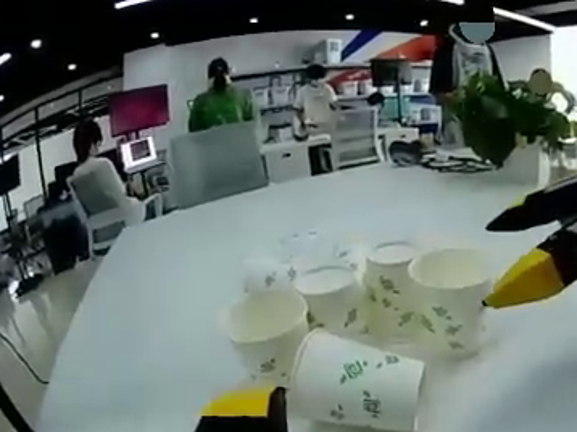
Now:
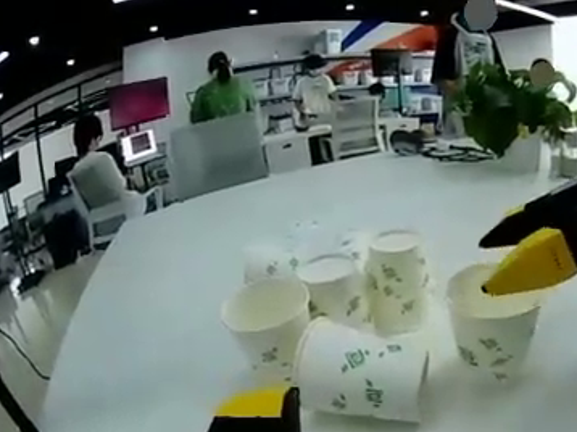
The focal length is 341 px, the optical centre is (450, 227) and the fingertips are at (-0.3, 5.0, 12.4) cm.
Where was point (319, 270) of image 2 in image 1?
[317, 281]
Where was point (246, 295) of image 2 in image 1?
[244, 306]
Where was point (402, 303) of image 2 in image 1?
[399, 315]
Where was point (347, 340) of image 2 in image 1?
[345, 352]
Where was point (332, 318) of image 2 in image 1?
[330, 329]
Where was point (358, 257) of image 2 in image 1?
[356, 268]
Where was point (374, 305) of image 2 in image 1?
[372, 316]
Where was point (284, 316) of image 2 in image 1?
[282, 327]
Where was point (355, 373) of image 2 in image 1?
[353, 383]
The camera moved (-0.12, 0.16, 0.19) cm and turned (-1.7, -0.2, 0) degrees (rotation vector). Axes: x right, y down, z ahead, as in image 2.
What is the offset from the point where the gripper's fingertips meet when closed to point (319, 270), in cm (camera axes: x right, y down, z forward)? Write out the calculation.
In image 1: (317, 281)
Lens distortion: small
Corrected for the turn = (317, 281) rotated by (1.7, 0.2, 0) degrees = (319, 271)
Disparity in y = 271 - 270 = 1 px, too small to triangulate
Estimated depth ≈ 27.2 cm
Right of the camera ≈ -11.0 cm
Down from the camera ≈ 3.6 cm
Offset = (right, down, depth) - fingertips = (-11.0, 3.6, 27.2) - (-0.3, 5.0, 12.4) = (-10.7, -1.4, 14.8) cm
Is that point where the fingertips would close? no
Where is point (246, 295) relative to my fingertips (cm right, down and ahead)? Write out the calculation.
In image 1: (244, 306)
Lens distortion: too large to triangulate
Estimated depth ≈ 23.4 cm
Right of the camera ≈ -16.3 cm
Down from the camera ≈ 5.4 cm
Offset = (right, down, depth) - fingertips = (-16.3, 5.4, 23.4) - (-0.3, 5.0, 12.4) = (-16.0, 0.4, 11.0) cm
Is that point where the fingertips would close? no
